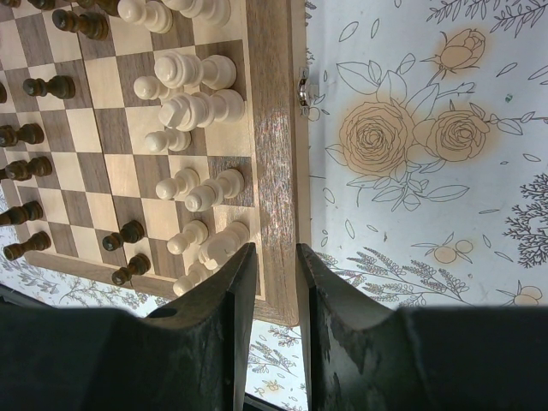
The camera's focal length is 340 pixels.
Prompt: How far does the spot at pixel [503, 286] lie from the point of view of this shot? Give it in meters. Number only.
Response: 0.185

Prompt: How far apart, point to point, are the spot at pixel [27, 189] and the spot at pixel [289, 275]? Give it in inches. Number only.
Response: 9.7

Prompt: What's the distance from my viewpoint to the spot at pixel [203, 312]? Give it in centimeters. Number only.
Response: 7.6

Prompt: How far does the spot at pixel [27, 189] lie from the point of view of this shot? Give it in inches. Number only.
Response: 11.4

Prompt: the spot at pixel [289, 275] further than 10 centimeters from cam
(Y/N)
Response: Y

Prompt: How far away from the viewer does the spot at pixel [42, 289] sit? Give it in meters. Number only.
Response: 0.383

